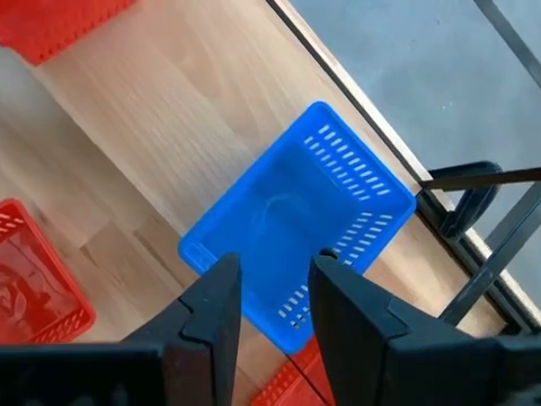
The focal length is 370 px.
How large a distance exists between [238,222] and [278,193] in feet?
0.145

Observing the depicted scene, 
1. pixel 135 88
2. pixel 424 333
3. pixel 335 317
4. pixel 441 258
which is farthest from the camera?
pixel 441 258

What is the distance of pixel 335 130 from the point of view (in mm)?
286

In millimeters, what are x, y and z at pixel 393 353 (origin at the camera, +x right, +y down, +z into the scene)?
(20, 24, 61)

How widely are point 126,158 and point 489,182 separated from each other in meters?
0.286

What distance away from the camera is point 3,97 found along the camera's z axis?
0.299m

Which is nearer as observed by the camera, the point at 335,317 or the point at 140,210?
the point at 335,317

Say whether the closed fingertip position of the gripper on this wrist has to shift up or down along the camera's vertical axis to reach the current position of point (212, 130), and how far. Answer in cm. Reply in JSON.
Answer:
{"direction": "up", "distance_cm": 8.1}

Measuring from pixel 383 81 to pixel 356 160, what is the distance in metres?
1.168

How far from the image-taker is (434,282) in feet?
1.348

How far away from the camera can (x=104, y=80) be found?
0.942 feet

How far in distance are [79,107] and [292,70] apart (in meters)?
0.185

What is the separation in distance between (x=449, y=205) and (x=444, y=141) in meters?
1.136

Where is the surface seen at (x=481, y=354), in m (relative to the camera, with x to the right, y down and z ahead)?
(0.024, 0.017, 0.043)

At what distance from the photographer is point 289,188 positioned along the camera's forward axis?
1.074ft

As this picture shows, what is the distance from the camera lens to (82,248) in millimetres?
313

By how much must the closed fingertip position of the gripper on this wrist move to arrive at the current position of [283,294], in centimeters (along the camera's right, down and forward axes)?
(0.9, 6.0, 20.9)

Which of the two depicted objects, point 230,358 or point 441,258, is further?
point 441,258

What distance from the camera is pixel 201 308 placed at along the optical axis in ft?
0.225

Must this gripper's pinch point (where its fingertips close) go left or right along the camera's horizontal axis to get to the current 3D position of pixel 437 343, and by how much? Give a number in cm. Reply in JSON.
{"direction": "right", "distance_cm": 2.5}

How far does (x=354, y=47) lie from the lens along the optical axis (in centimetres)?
131.6

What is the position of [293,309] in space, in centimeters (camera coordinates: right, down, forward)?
(1.7, 8.3, 28.7)

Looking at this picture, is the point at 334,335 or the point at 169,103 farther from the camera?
the point at 169,103

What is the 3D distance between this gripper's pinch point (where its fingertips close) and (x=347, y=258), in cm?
20.0

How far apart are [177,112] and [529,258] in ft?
5.331

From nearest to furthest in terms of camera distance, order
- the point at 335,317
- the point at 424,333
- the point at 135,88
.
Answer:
the point at 424,333 → the point at 335,317 → the point at 135,88

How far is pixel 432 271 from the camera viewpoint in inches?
16.15
